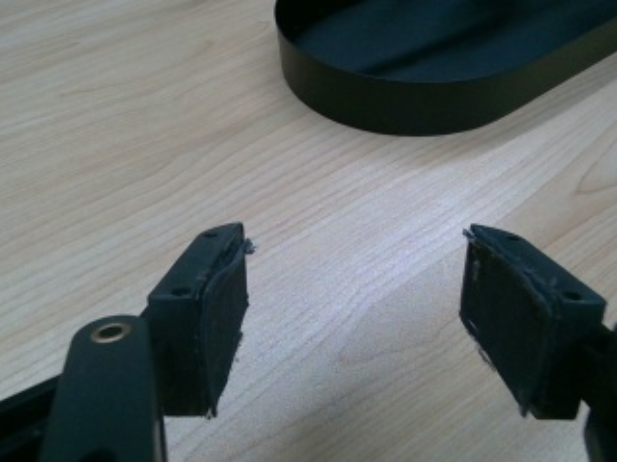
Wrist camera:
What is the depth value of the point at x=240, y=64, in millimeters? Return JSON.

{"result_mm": 258}

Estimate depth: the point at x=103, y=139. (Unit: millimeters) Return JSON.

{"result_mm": 223}

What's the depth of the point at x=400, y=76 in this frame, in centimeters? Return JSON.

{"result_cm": 23.7}

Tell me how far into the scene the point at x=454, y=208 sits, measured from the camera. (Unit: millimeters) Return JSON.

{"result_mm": 180}

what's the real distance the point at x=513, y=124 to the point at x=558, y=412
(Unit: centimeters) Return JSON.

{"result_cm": 17.3}

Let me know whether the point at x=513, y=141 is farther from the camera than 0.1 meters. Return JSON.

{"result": true}

